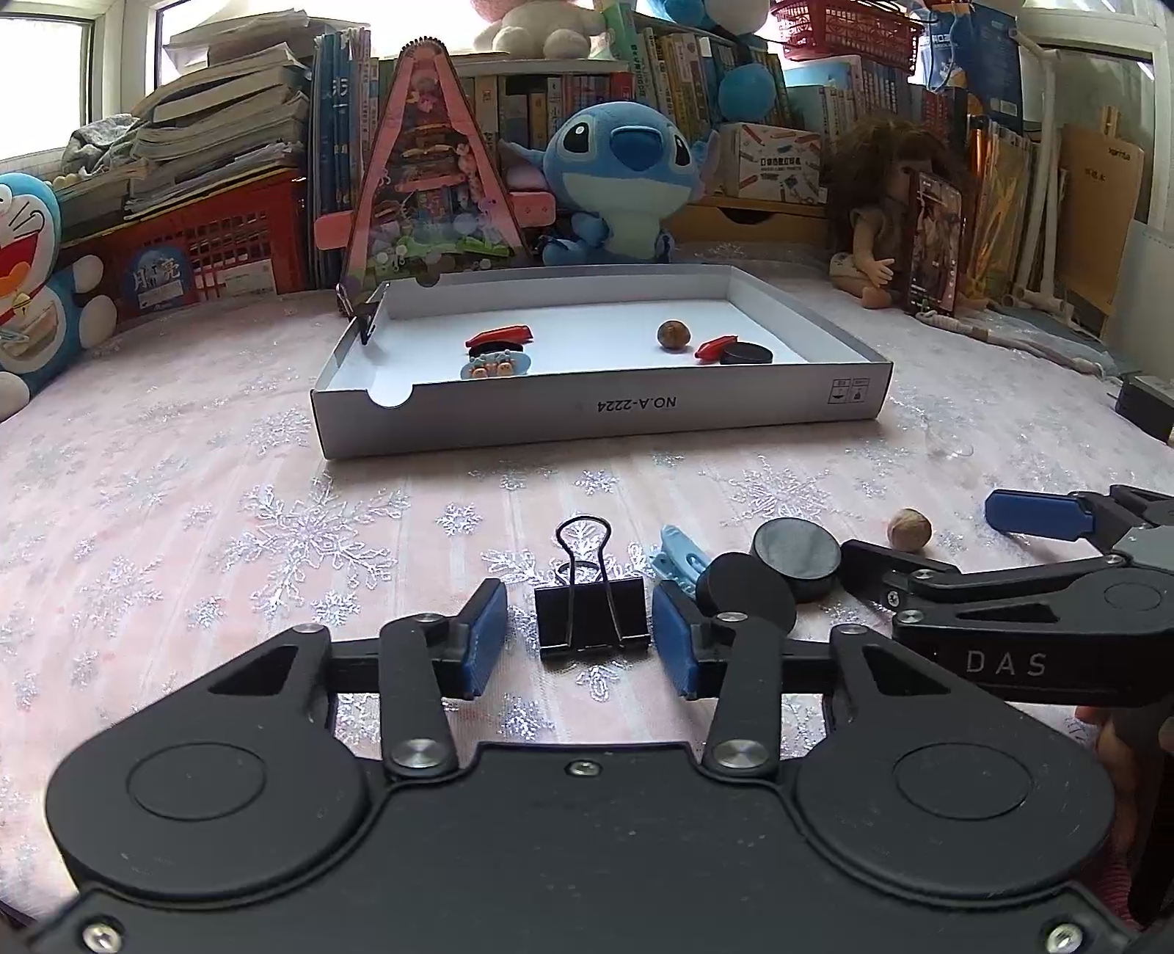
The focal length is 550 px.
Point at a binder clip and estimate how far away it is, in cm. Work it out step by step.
Position in the image: (601, 614)
Edge pixels: (534, 591), (642, 579)
Apparent size = √((642 − 534)² + (591 − 579)²) = 109 px
Real size ≈ 3.2 cm
Depth = focal length × real size ÷ apparent size = 550 × 3.2 ÷ 109 = 16.1 cm
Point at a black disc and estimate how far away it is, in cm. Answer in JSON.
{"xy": [797, 548], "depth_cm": 17.8}
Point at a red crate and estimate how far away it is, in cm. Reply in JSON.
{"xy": [813, 28], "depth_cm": 51.3}
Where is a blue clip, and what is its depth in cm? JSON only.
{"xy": [679, 561], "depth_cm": 17.0}
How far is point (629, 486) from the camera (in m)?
0.225
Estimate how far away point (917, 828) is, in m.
0.041
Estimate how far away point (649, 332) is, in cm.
38.3
